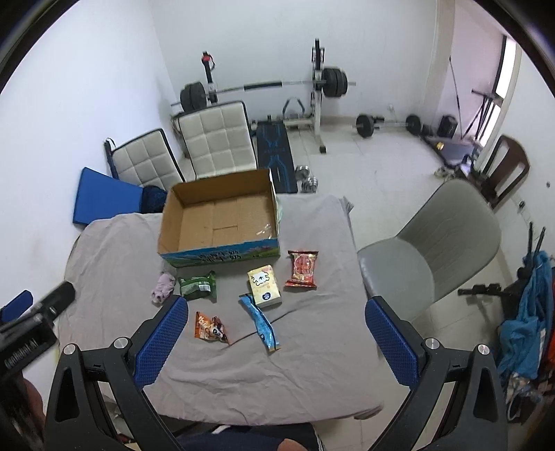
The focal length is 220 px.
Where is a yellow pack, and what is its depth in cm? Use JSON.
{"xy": [264, 285], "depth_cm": 52.4}
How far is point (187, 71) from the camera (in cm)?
152.0
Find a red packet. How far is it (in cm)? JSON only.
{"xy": [302, 269], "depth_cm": 56.5}
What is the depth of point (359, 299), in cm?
51.7
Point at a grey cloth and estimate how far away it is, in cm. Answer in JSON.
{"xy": [312, 333], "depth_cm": 48.2}
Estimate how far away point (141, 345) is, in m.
0.072
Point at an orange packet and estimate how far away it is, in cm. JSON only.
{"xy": [210, 327], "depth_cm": 47.8}
